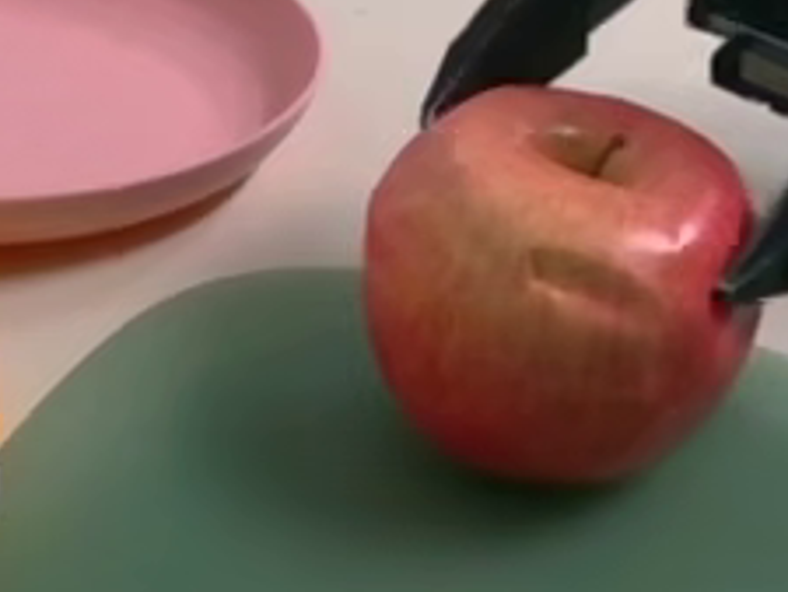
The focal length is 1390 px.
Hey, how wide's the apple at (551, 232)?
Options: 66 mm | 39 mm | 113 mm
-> 66 mm
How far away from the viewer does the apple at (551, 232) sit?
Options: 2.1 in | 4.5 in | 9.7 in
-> 9.7 in
